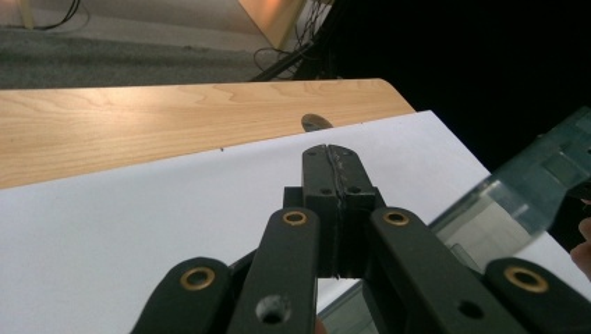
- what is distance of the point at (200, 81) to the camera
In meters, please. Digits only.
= 1.40
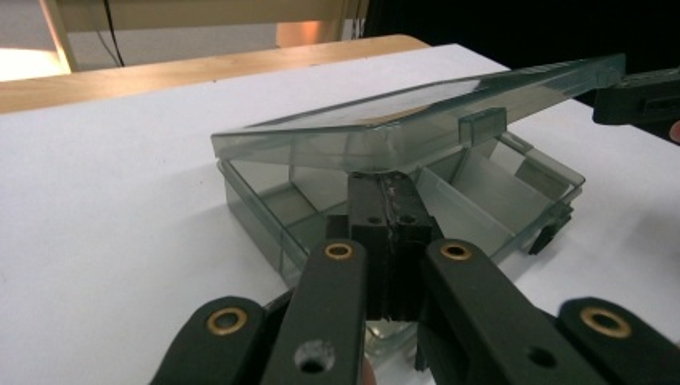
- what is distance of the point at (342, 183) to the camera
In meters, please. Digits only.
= 0.21
